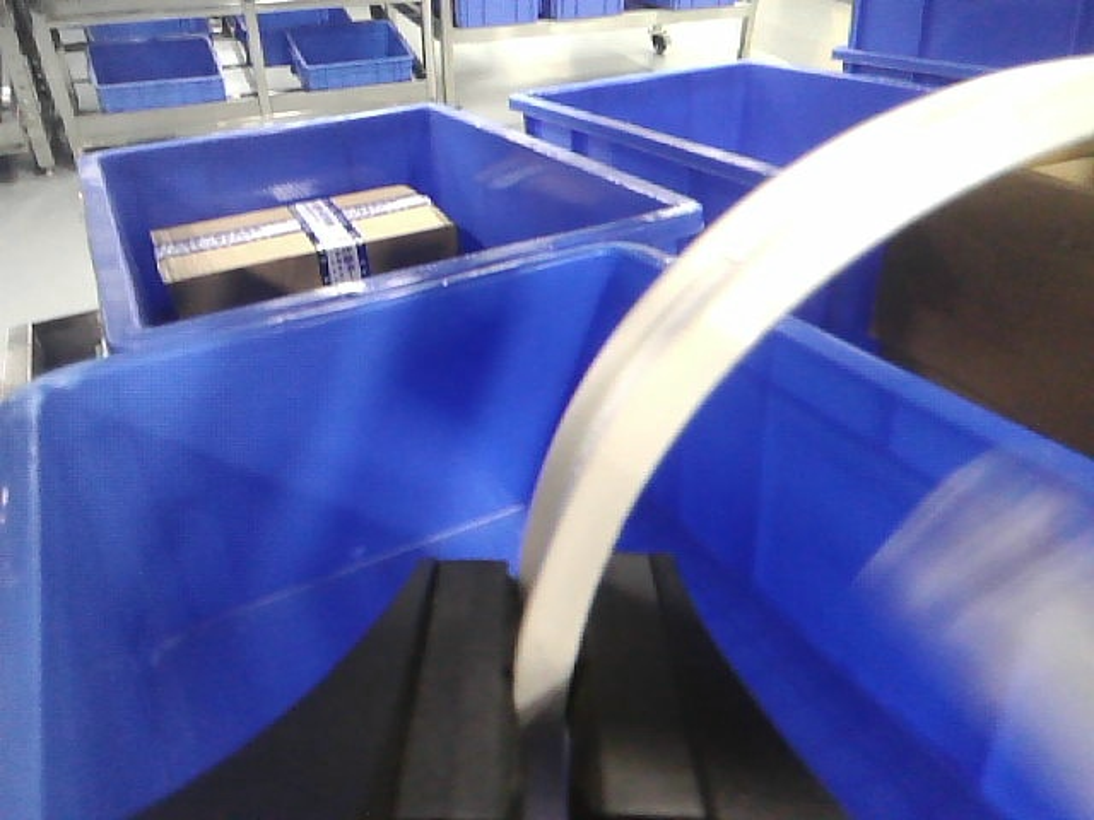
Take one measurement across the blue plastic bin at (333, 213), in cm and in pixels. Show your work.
Actual size ≈ 35.0 cm
Opposite edges: (93, 254), (605, 168)
Apparent size = √((605 − 93)² + (254 − 168)²) = 519 px
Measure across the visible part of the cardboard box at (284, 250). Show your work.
Actual size ≈ 24.5 cm
Opposite edges: (161, 275), (446, 219)
Apparent size = √((446 − 161)² + (275 − 219)²) = 290 px
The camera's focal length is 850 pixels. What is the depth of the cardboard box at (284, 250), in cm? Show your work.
Distance from the camera = focal length × actual size ÷ apparent size = 850 × 24.5 ÷ 290 = 71.8 cm
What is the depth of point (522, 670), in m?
0.098
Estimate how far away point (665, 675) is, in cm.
8.8
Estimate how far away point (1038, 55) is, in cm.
87.4
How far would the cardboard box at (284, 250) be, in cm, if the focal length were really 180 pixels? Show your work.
Distance from the camera = focal length × actual size ÷ apparent size = 180 × 24.5 ÷ 290 = 15.2 cm
